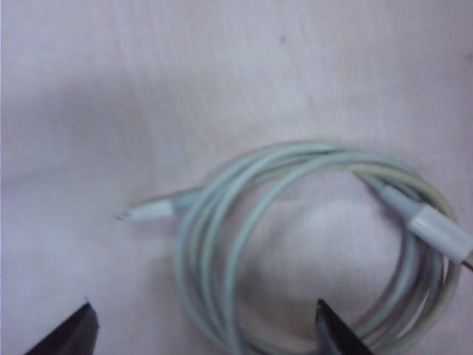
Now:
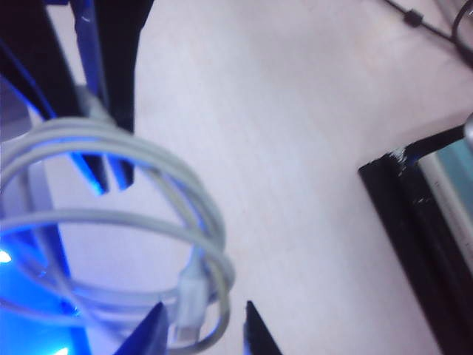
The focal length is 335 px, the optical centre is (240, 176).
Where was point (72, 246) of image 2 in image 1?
out of view
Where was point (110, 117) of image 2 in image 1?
moved
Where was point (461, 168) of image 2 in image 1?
out of view
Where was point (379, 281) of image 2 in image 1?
out of view
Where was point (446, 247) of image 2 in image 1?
out of view
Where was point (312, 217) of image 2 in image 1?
out of view
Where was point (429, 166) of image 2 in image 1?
out of view
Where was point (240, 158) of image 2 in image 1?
out of view
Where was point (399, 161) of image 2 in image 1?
out of view
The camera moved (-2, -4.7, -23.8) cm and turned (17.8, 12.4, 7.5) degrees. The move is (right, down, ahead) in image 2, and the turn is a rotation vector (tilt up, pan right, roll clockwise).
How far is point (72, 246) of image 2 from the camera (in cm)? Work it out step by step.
In image 1: out of view, so can't triangulate
Depth by eye ≈ 33.2 cm
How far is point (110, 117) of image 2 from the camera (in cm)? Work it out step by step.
In image 1: it moved, so can't triangulate
Depth by eye ≈ 10.6 cm
